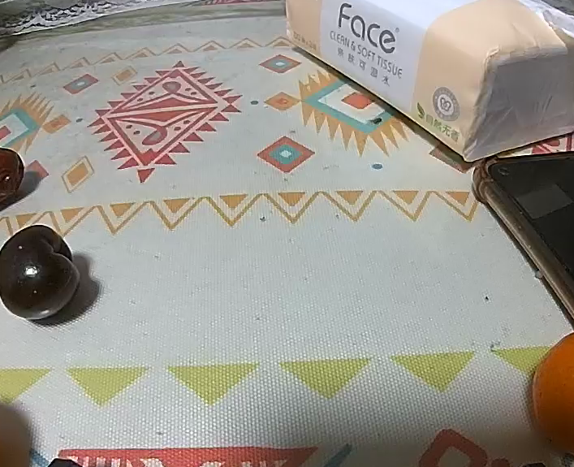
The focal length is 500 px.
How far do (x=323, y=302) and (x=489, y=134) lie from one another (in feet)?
0.324

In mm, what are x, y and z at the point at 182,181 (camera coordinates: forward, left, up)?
(189, 40, 21)

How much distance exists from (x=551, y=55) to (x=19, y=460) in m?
0.228

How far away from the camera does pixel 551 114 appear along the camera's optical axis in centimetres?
19.7

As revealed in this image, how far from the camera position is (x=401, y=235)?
0.166 meters

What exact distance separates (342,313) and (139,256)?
0.229ft

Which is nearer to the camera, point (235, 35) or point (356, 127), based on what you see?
point (356, 127)

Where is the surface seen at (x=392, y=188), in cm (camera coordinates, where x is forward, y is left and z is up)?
(18.4, -3.9, 1.7)

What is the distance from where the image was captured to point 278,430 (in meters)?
0.117

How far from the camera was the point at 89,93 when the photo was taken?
251 mm

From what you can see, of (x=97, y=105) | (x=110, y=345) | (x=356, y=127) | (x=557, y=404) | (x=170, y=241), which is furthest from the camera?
(x=97, y=105)

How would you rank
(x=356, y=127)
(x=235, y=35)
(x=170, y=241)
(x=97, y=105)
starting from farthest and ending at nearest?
1. (x=235, y=35)
2. (x=97, y=105)
3. (x=356, y=127)
4. (x=170, y=241)

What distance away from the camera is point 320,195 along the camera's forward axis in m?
0.181

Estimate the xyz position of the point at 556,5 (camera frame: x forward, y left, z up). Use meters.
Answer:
(0.411, -0.262, 0.242)

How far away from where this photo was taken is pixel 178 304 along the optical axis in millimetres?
146

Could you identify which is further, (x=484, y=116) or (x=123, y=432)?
(x=484, y=116)

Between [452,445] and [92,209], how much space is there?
14.8 centimetres

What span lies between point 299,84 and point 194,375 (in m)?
0.166

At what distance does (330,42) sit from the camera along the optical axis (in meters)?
0.234

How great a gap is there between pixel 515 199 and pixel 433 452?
9.6 cm

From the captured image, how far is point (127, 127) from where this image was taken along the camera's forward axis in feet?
0.724

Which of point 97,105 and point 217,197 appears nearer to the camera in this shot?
point 217,197

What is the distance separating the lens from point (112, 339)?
0.137 metres
